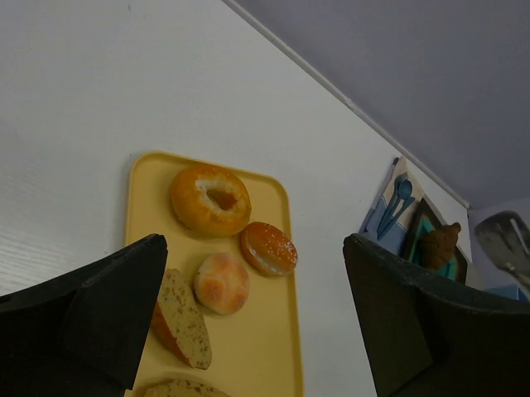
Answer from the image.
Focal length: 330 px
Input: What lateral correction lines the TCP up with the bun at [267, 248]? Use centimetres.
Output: Right 0.7 cm.
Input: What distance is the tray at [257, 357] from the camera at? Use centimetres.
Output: Roughly 37.8 cm.
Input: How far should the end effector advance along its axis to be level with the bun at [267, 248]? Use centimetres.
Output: Roughly 12.1 cm.
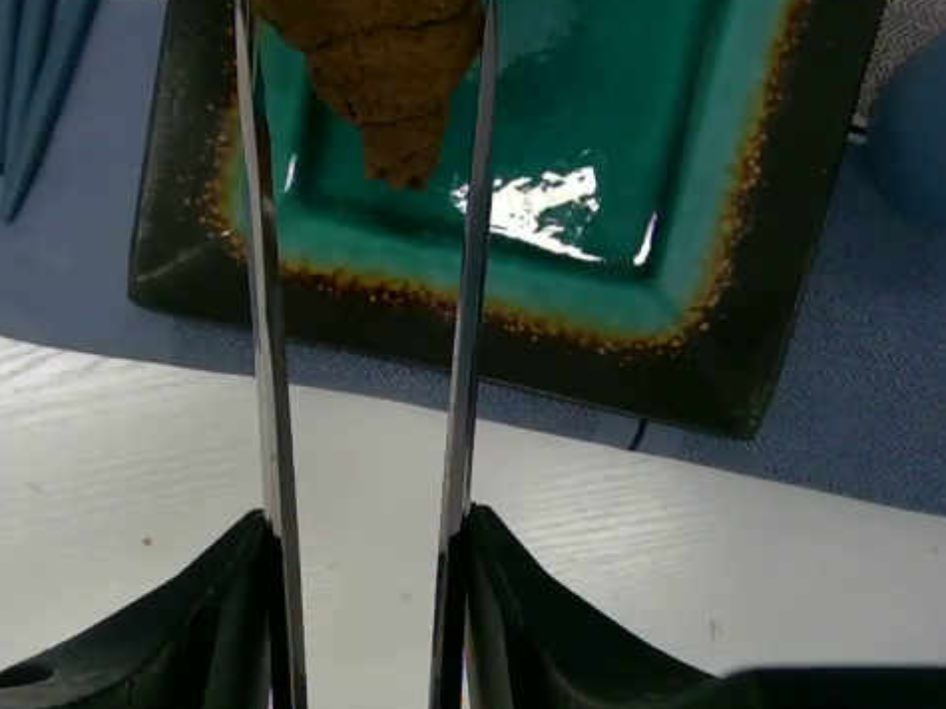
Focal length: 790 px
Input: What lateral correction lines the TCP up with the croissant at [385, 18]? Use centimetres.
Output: Right 0.2 cm.
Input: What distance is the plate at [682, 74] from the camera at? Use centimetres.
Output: Roughly 24.0 cm.
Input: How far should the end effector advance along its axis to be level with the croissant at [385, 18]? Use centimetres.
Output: Roughly 11.2 cm.
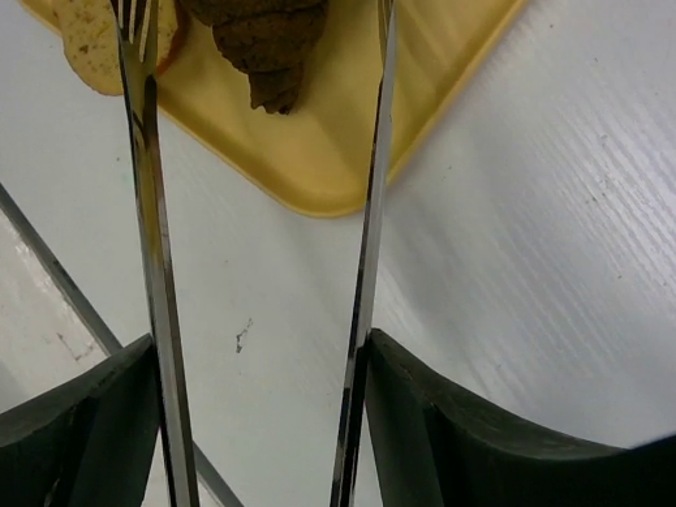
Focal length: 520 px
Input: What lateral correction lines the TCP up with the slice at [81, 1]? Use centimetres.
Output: Left 8.2 cm.
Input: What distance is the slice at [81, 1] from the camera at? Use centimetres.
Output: Roughly 22.2 cm.
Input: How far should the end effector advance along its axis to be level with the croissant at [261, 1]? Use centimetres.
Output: Roughly 10.3 cm.
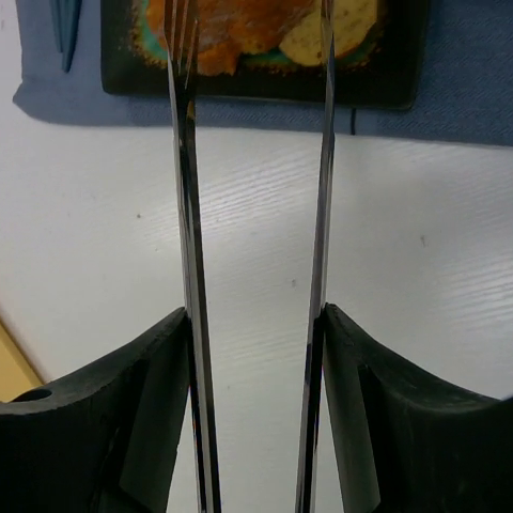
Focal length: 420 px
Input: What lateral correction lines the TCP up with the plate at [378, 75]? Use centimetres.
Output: Right 6.5 cm.
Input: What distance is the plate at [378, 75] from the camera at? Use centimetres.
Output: Roughly 23.3 cm.
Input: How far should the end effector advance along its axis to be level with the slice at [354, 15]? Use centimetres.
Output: Roughly 17.0 cm.
